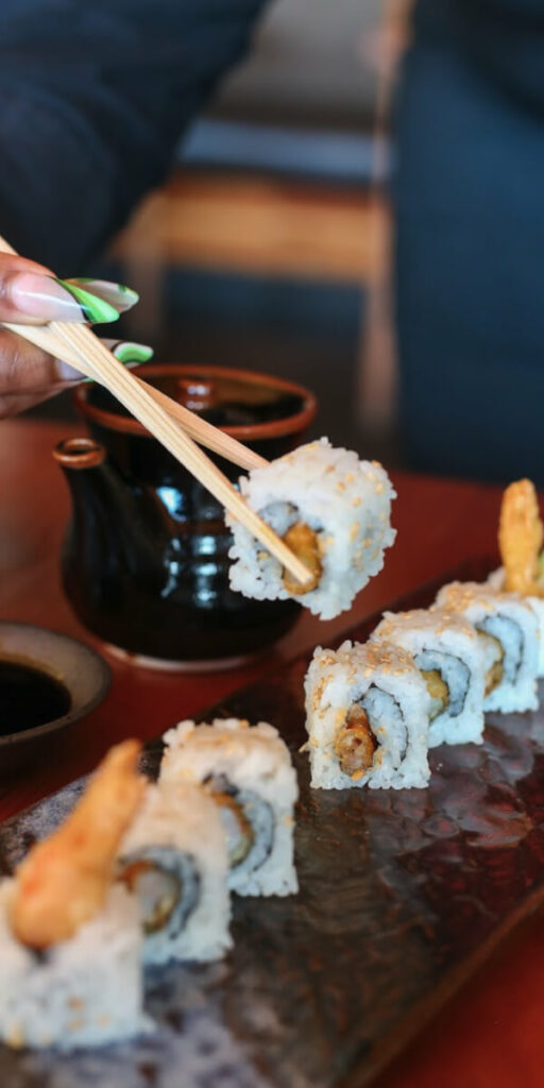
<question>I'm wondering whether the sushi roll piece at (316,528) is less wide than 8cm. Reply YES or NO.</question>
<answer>YES.</answer>
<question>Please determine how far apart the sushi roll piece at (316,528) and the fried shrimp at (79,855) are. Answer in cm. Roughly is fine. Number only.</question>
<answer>11</answer>
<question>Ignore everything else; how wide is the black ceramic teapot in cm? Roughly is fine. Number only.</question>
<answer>9</answer>
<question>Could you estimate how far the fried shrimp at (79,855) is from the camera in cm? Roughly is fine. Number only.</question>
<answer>38</answer>
